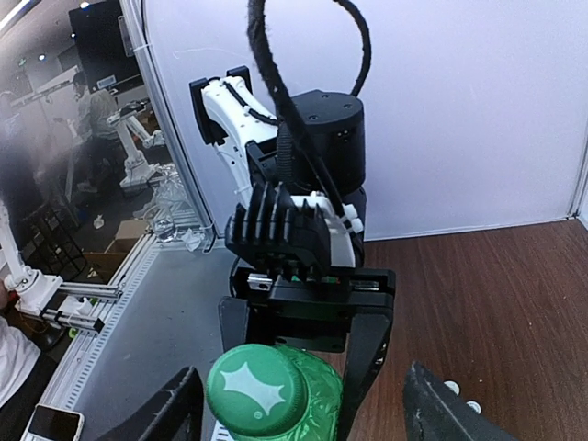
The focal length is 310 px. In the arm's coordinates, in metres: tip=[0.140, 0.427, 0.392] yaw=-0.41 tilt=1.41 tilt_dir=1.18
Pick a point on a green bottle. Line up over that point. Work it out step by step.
Green bottle: at (268, 392)
Going straight down, the gripper lands at: (303, 385)
Gap right in the picture ≈ -0.008 m
Gap up in the picture ≈ -0.008 m
Picture right, in the arm's axes = (cos(yaw), sin(yaw)) = (cos(-0.41), sin(-0.41)) = (0.917, -0.399)
Picture up, in the arm's axes = (-sin(yaw), cos(yaw)) = (0.399, 0.917)
Move = gap right × picture right + gap up × picture up = -0.008 × (0.917, -0.399) + (-0.008) × (0.399, 0.917) = (-0.011, -0.004) m
Target = tip + move = (0.140, 0.427) + (-0.011, -0.004) = (0.129, 0.423) m
Length of the move = √((-0.011)² + (-0.004)²) = 0.012 m
Lined up already (within 0.02 m)? 0.012 < 0.02, so yes
